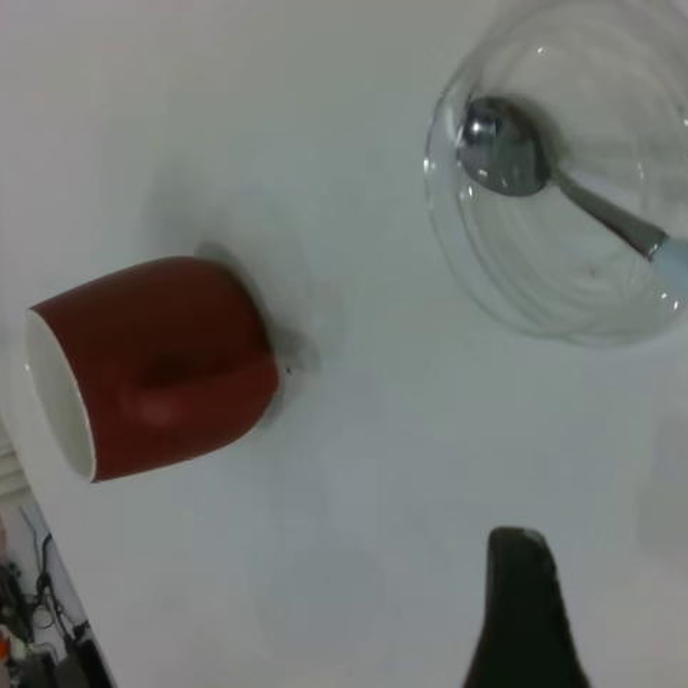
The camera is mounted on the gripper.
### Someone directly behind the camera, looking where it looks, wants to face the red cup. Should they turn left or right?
Left.

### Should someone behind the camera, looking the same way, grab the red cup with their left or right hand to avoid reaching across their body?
Left.

